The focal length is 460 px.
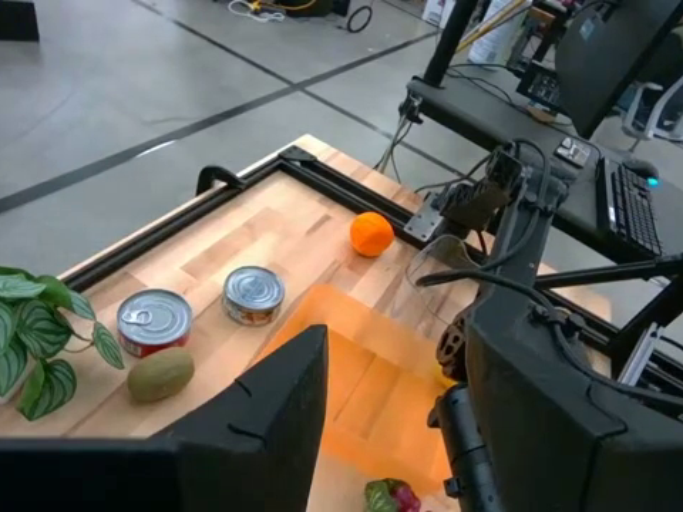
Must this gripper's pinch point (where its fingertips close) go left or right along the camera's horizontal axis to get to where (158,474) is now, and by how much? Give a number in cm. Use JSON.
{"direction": "left", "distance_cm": 2.8}

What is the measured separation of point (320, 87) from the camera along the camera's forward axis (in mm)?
3374

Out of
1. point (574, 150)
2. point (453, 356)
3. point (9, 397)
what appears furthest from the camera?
point (574, 150)

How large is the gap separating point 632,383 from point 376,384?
0.439 metres

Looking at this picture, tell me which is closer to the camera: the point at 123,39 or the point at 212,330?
the point at 212,330

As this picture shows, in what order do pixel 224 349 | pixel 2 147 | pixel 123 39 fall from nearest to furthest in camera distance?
pixel 224 349
pixel 2 147
pixel 123 39

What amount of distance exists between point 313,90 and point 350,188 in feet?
8.459

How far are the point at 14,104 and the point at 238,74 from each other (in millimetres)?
1340

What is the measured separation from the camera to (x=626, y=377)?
733 millimetres

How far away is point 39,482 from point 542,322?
1.072ft

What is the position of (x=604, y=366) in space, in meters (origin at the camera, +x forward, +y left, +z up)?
(0.782, -0.460, -0.193)

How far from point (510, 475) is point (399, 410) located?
0.549 metres

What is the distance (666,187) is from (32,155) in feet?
7.775

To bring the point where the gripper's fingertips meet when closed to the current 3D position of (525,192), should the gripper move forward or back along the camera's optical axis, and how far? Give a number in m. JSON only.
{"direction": "forward", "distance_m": 0.339}

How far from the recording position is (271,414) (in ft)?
0.209

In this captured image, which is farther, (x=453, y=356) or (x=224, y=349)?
(x=224, y=349)

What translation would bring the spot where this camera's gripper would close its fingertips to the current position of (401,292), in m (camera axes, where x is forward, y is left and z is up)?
(0.667, -0.088, -0.041)

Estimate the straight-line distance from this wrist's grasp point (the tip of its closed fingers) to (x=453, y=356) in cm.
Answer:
28.7

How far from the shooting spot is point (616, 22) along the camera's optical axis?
2.952 feet

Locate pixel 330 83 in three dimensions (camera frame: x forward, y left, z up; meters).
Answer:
(3.492, 0.078, 1.307)

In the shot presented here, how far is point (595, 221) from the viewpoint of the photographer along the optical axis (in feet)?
3.481

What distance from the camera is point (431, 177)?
2872 mm

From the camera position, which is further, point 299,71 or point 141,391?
point 299,71

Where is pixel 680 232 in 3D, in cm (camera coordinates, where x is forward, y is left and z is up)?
(109.2, -83.6, 5.8)

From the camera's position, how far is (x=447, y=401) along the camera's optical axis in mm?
352

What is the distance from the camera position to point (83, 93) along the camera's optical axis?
7.960ft

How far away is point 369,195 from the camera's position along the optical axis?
3.089 feet
